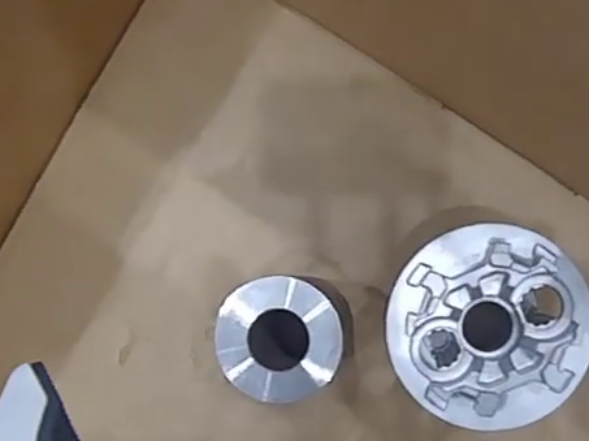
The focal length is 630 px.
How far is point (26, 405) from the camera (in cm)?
9.9
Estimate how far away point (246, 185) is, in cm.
22.6
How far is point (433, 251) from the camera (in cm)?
17.4
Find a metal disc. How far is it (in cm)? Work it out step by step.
Location: (277, 327)
Edge pixels: (215, 339), (343, 339)
Size in the image = 343 - 215 = 128 px
True size ≈ 3.7 cm
Distance from the camera = focal length * true size / size in the image = 630 * 3.7 / 128 = 18.2 cm
